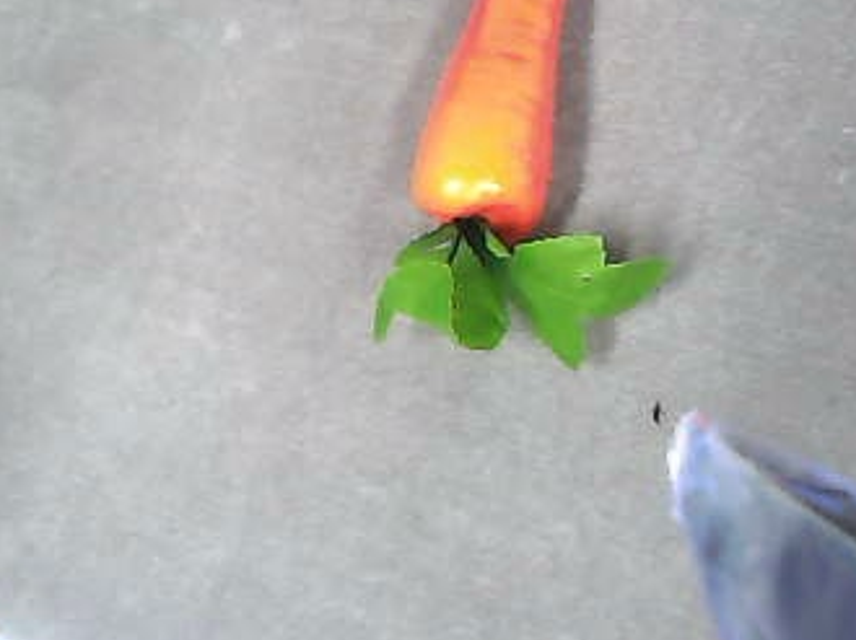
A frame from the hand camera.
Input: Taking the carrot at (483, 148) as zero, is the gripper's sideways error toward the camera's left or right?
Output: left
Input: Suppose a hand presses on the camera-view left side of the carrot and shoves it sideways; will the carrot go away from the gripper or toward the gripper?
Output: away from the gripper
